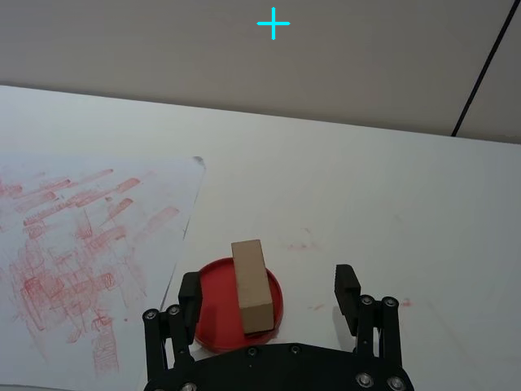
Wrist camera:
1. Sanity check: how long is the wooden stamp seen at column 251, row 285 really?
0.054 m.
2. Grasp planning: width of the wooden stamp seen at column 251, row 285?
0.018 m.
